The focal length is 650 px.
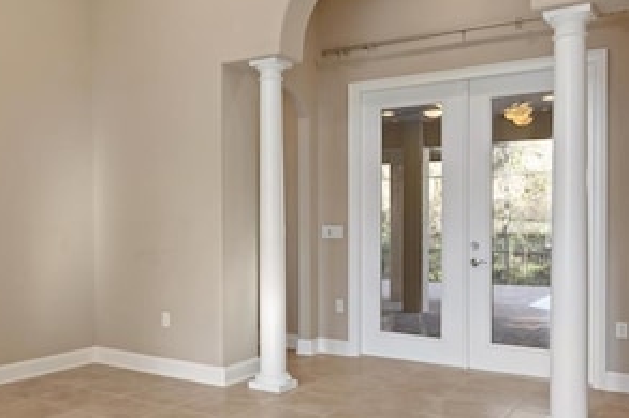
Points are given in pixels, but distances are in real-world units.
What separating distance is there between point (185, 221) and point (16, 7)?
2225 mm

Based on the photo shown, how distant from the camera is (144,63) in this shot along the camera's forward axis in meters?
5.42

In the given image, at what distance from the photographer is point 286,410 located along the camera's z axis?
442cm

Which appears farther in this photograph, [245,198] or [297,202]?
[297,202]

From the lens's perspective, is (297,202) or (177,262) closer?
(177,262)

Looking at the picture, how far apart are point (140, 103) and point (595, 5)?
11.0ft

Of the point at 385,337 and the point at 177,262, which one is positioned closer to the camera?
the point at 177,262

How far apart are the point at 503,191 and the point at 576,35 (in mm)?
2019

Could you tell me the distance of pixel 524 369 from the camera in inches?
225

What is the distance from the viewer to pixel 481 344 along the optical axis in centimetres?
587

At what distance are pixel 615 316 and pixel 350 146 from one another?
2.54 meters

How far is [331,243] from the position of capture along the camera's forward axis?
6.44 metres

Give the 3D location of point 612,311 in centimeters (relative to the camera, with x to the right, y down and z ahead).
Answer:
(218, 79, 537)

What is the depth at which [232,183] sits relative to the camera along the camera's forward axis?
17.0 feet

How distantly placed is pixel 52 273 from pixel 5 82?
63.9 inches

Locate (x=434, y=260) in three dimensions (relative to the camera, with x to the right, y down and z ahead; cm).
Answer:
(102, 47, 607)

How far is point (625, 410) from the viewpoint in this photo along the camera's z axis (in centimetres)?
476

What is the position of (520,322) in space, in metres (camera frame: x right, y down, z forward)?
(1.64, 0.95, 5.75)

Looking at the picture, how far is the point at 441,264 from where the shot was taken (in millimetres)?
6043

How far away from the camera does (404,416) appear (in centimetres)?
439

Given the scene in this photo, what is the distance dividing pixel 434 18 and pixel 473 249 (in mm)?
2053
